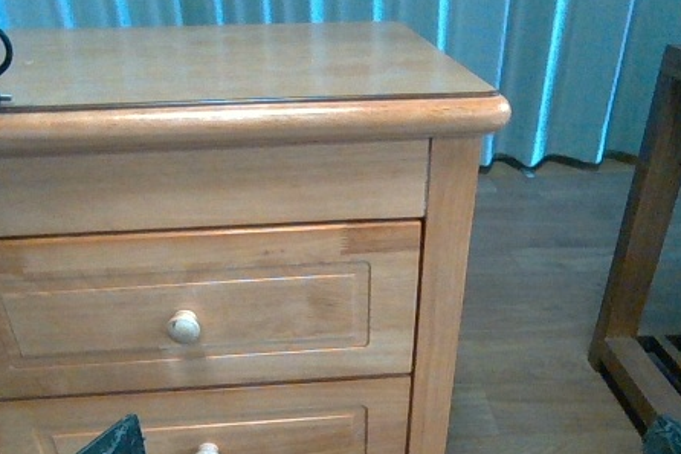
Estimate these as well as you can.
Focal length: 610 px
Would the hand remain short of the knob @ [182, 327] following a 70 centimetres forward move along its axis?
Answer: no
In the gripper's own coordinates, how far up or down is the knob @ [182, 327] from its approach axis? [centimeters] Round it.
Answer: down 18 centimetres
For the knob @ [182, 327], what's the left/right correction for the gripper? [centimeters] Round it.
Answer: left 12 centimetres
